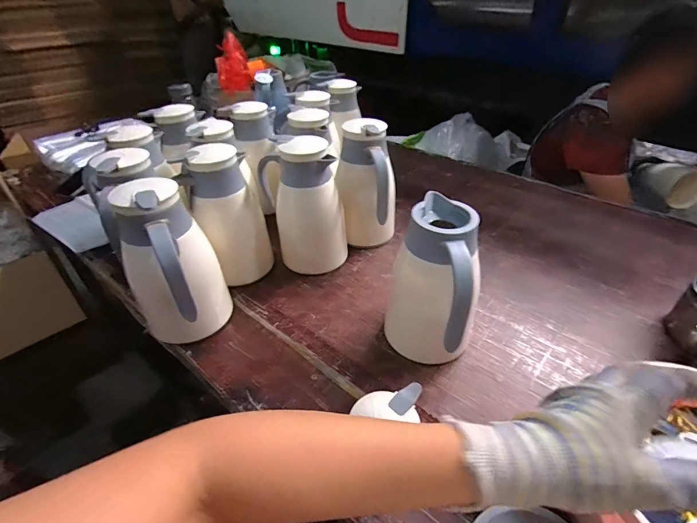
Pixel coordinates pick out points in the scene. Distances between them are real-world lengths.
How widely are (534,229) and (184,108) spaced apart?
861mm

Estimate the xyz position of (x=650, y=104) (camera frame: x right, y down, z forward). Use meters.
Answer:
(1.034, -0.539, 1.262)

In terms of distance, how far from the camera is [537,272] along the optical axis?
0.76 metres

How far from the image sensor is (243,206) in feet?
2.12

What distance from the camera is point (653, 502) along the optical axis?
0.669 feet

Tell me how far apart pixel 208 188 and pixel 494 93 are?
1.81 meters

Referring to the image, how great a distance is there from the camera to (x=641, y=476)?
0.676 ft

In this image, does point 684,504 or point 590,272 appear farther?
point 590,272

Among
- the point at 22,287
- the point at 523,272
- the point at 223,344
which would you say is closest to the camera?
the point at 223,344

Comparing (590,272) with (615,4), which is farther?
(615,4)

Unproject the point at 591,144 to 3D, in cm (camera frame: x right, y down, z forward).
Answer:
(77.7, -37.5, 117.9)

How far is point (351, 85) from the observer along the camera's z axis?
98.7cm

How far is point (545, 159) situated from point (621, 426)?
50.27 inches

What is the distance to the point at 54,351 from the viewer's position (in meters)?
0.99

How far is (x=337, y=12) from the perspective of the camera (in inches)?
79.10

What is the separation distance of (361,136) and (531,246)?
463 millimetres

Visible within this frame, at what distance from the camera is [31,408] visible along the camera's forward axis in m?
0.99

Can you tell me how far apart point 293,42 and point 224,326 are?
2.39m

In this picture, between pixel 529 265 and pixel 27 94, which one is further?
pixel 27 94

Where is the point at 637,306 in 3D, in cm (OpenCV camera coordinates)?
(52.5, 8.2, 66.9)

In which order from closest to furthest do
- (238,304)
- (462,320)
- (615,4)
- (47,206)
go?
(462,320) < (238,304) < (47,206) < (615,4)

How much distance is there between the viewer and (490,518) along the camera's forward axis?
15.04 inches

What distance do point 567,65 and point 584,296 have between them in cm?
139.7
